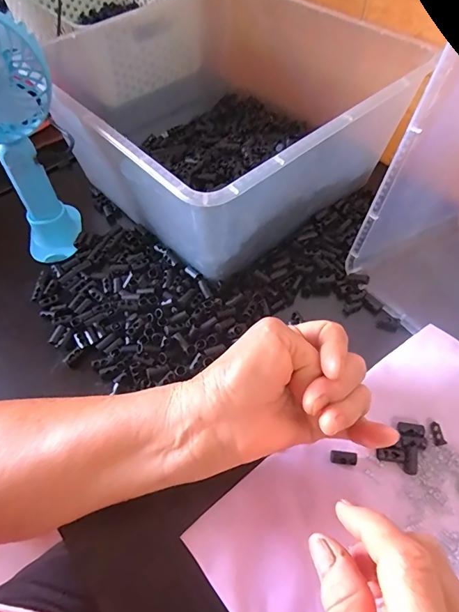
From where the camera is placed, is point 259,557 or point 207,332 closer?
point 259,557

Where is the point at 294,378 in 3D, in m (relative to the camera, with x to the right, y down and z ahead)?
(0.041, 0.046, 0.259)

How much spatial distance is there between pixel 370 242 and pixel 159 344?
0.702 ft

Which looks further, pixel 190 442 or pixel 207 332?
pixel 207 332

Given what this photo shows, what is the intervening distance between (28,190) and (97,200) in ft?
0.316

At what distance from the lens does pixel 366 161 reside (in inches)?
16.51

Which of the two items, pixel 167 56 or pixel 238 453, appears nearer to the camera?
pixel 238 453

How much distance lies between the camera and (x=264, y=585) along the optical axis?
259 mm

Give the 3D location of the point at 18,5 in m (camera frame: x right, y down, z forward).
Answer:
(-0.365, -0.519, 0.686)

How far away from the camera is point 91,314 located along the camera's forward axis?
372 mm

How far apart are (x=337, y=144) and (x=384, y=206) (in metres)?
0.066

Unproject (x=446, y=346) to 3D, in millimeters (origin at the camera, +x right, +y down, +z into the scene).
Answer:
(178, 33, 338)

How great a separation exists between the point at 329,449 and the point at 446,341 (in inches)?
5.41

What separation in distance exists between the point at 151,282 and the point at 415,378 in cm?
24.2

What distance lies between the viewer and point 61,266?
40.8 cm

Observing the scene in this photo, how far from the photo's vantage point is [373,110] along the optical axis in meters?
0.329

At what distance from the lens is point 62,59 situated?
47.0cm

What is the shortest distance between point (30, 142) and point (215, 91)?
0.347 m

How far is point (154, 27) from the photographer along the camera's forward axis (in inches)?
20.68

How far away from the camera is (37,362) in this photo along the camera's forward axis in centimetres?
35.3

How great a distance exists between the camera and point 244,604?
0.254m

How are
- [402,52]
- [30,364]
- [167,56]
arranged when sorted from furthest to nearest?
[167,56], [402,52], [30,364]

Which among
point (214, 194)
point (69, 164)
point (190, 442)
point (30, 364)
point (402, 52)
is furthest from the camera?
point (69, 164)
